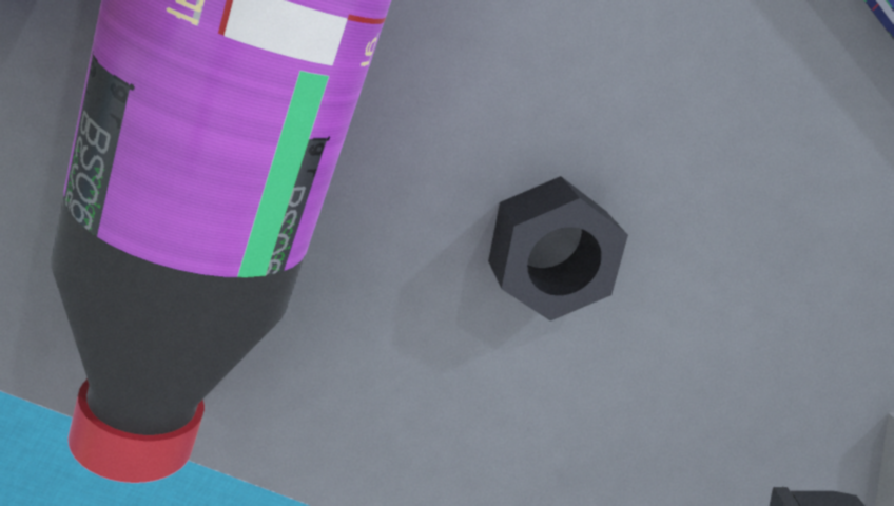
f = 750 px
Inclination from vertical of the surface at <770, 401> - 90°
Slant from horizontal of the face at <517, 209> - 90°
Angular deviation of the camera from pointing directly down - 28°
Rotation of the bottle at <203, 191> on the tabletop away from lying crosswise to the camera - 69°
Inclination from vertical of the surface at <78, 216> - 39°
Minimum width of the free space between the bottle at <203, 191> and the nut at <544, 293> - 5.1 cm
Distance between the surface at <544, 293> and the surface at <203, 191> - 10.0 cm
